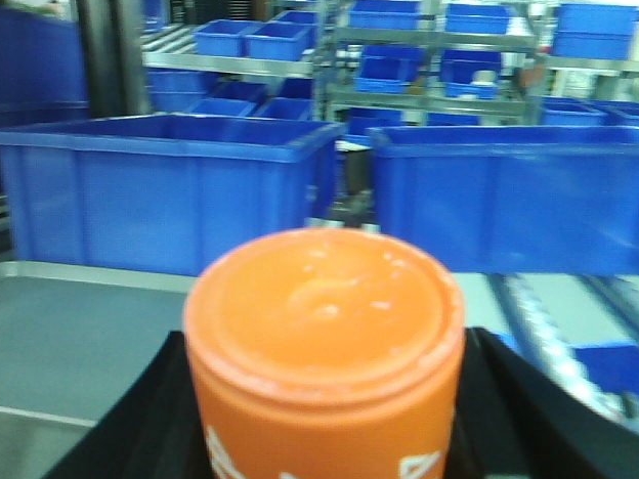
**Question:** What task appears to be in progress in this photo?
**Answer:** The gripper appears to be holding or picking up a rounded orange object in front of some bins.

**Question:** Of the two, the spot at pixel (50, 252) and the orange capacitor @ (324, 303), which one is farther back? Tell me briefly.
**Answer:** It would be the spot at pixel (50, 252).

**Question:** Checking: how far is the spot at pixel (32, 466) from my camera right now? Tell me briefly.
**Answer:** Depth: 0.307 meters.

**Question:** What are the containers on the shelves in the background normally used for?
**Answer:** They are normally used for storing and sorting items.

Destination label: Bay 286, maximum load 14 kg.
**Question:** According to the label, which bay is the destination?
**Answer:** Bay 286.

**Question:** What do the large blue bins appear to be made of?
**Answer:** They appear to be made of plastic.

